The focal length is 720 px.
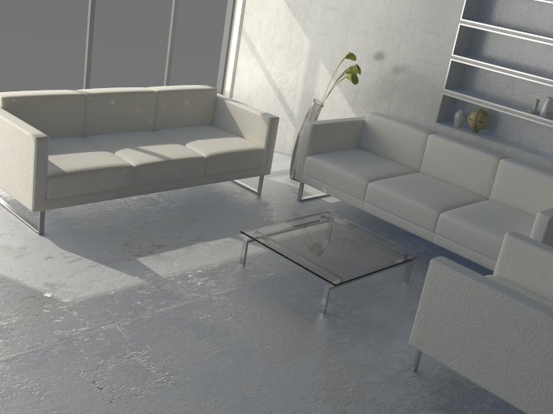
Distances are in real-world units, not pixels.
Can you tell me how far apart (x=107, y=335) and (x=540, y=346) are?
1.84 metres

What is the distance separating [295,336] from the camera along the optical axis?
11.5 feet

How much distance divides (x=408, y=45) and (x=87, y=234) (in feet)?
9.14

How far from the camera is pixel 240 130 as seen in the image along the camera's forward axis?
532 cm

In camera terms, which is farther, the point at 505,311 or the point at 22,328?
the point at 22,328

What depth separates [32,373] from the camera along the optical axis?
289 cm

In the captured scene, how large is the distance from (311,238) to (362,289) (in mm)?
414

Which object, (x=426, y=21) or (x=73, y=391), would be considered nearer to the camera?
(x=73, y=391)

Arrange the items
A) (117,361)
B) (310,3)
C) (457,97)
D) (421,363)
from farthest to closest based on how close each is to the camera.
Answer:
(310,3), (457,97), (421,363), (117,361)

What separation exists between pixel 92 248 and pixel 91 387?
1.29 m

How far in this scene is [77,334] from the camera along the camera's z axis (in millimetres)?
3210

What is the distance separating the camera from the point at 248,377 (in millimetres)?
3118

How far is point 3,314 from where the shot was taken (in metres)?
3.26

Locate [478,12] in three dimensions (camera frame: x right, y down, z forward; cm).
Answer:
(146, -141, 520)

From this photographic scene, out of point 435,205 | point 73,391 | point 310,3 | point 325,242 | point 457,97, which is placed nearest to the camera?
point 73,391

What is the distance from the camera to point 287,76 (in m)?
6.32

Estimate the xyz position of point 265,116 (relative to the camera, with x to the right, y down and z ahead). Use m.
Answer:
(-0.08, -0.65, 5.13)

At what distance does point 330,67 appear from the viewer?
19.5 ft

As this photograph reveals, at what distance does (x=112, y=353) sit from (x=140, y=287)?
2.07ft

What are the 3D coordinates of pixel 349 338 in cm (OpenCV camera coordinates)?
(36, 65, 357)

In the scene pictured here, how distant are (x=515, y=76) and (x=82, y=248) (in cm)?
303

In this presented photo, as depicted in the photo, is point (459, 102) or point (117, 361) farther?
point (459, 102)

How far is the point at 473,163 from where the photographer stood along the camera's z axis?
4.90 metres
